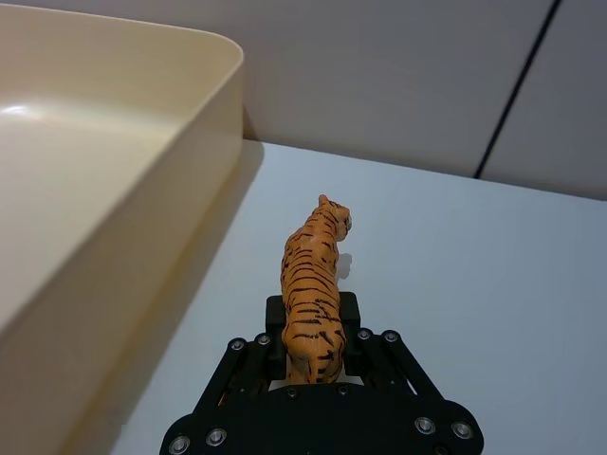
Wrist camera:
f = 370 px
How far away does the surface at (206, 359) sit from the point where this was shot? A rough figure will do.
About 18 centimetres.
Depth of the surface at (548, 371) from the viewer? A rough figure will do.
19 centimetres from the camera.
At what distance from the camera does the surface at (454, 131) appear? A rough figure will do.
The depth is 28 centimetres.
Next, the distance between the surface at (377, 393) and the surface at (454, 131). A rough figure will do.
They're about 23 centimetres apart.
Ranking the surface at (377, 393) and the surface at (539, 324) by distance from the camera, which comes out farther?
I think the surface at (539, 324).
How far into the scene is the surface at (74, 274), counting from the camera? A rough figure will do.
That's 12 centimetres.
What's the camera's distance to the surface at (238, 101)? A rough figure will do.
That's 24 centimetres.
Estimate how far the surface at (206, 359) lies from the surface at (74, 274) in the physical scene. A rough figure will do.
It comes to 8 centimetres.
